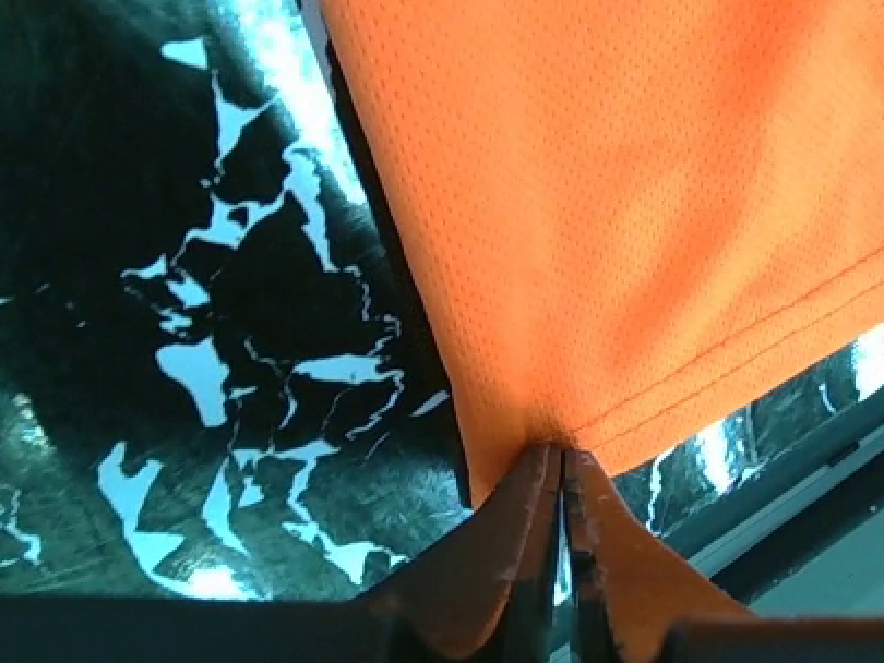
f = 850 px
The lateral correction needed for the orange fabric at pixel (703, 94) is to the right.
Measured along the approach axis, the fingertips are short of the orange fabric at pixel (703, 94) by 1.4 in.
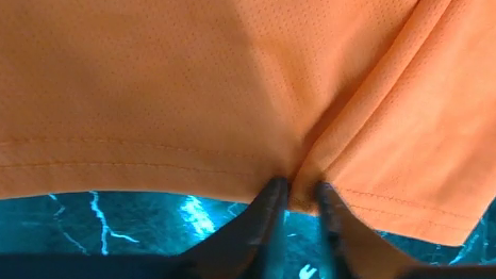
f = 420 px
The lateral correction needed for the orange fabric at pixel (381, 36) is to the right.
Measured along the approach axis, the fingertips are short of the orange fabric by 1.3 in.
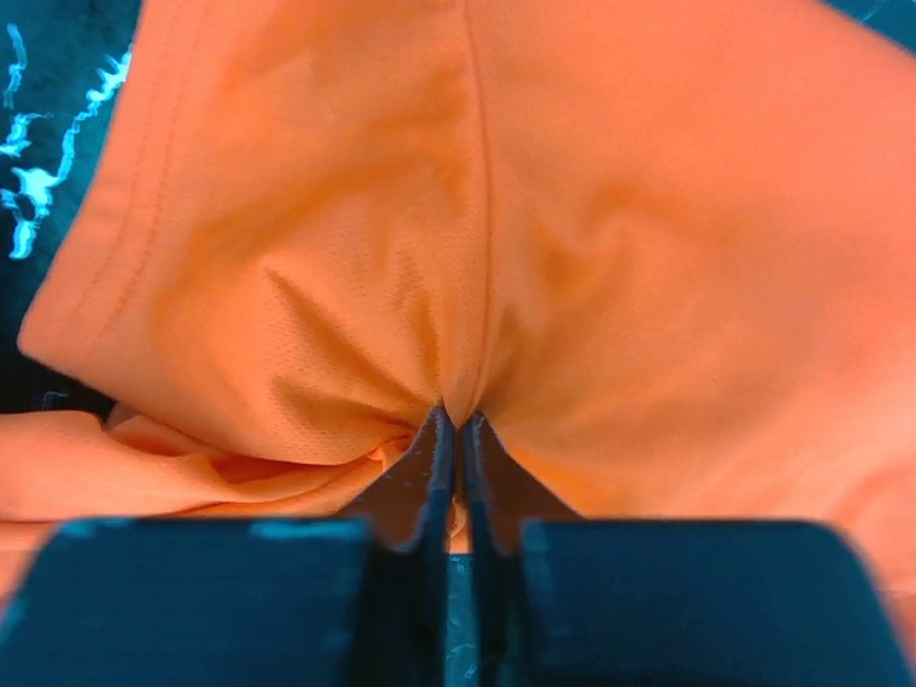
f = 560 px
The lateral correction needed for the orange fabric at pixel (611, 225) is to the right.
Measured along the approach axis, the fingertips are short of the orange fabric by 1.7 in.
